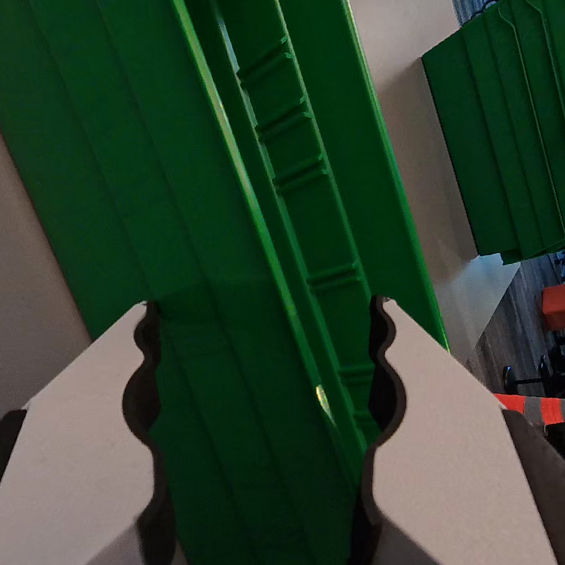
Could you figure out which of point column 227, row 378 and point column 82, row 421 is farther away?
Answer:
point column 227, row 378
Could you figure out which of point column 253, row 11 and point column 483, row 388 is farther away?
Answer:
point column 253, row 11
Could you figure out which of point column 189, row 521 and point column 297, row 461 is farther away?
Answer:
point column 189, row 521
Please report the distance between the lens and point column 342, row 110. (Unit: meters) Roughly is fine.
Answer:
~0.22 m
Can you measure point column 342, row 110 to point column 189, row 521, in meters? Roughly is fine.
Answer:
~0.19 m
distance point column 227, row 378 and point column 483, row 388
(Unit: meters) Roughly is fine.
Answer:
~0.08 m
